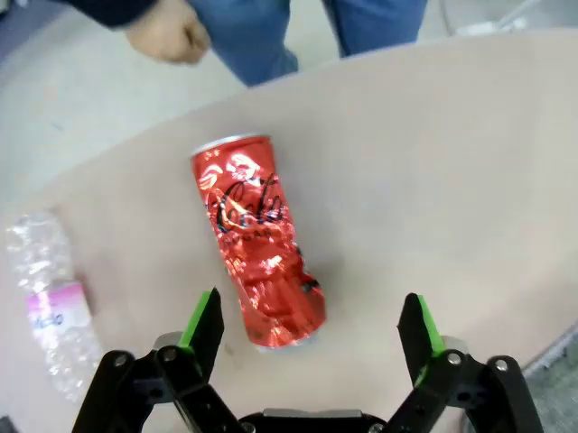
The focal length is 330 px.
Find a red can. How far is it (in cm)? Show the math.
Location: (256, 239)
Edge pixels: (226, 139), (295, 343)
Apparent size = sqrt((295 - 226)^2 + (343 - 139)^2) = 215 px
True size: about 12.0 cm
Distance = focal length * true size / apparent size = 330 * 12.0 / 215 = 18.4 cm
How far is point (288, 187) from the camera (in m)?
0.221
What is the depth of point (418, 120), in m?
0.222
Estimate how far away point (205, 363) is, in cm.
11.8
